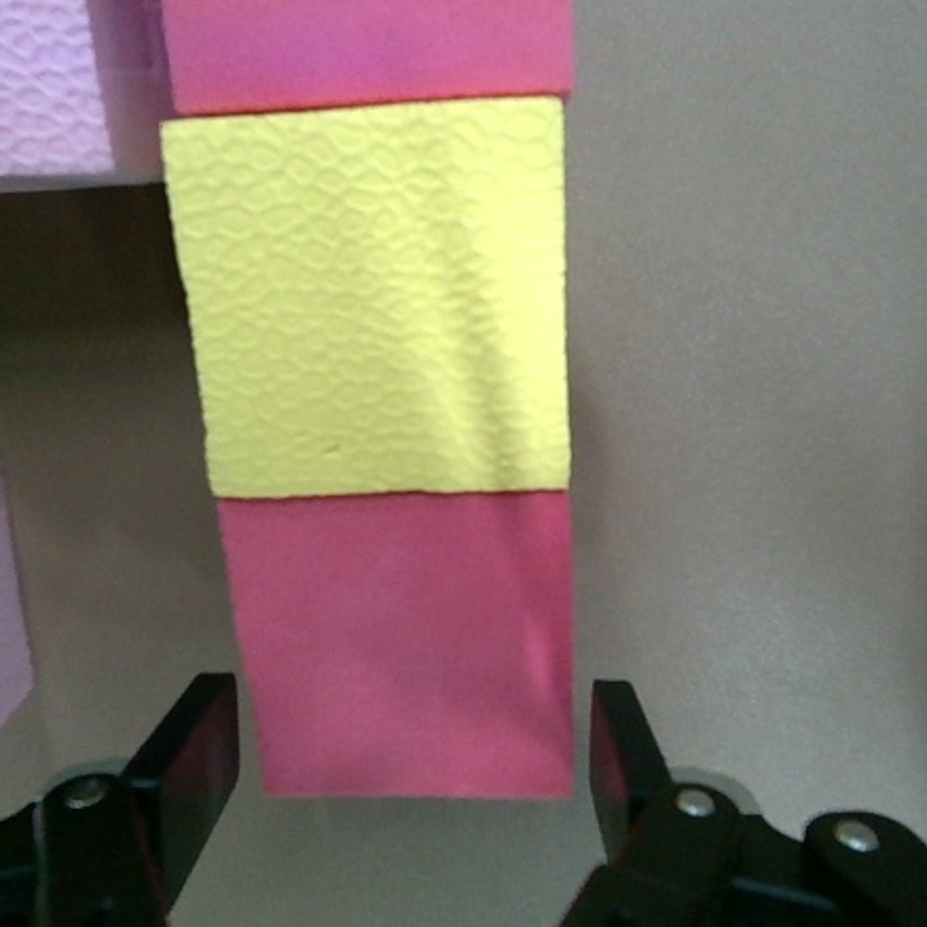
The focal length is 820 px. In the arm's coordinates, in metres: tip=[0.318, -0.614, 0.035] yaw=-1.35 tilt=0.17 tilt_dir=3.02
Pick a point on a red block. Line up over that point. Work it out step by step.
Red block: pixel (401, 642)
Spot straight below the gripper: (414, 738)
Offset right in the picture ≈ 0.000 m
Offset up in the picture ≈ 0.029 m
Picture right, in the arm's axes = (cos(yaw), sin(yaw)) = (cos(-1.35), sin(-1.35)) = (0.219, -0.976)
Picture up, in the arm's axes = (-sin(yaw), cos(yaw)) = (0.976, 0.219)
Move = offset right × picture right + offset up × picture up = 0.000 × (0.219, -0.976) + 0.029 × (0.976, 0.219) = (0.028, 0.006) m
New position = tip + move = (0.318, -0.614) + (0.028, 0.006) = (0.346, -0.608) m
Length of the move = √(0.028² + 0.006²) = 0.029 m
Lined up before the move (within 0.02 m)? 0.029 ≥ 0.02, so no
